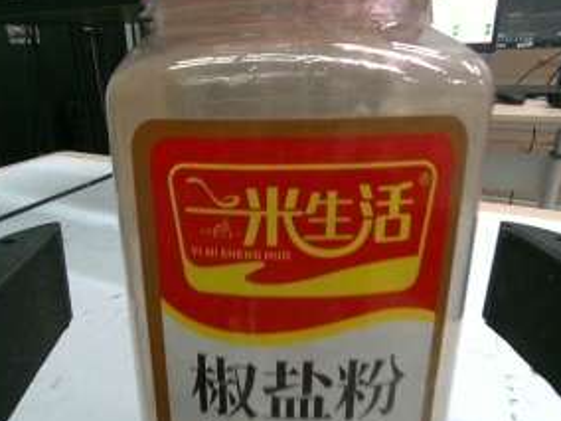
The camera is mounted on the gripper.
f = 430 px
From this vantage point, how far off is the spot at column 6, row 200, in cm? 50.5 centimetres
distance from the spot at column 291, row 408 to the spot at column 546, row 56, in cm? 197.2 centimetres
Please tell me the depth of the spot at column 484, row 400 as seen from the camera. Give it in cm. 23.5 centimetres
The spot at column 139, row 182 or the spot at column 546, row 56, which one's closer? the spot at column 139, row 182
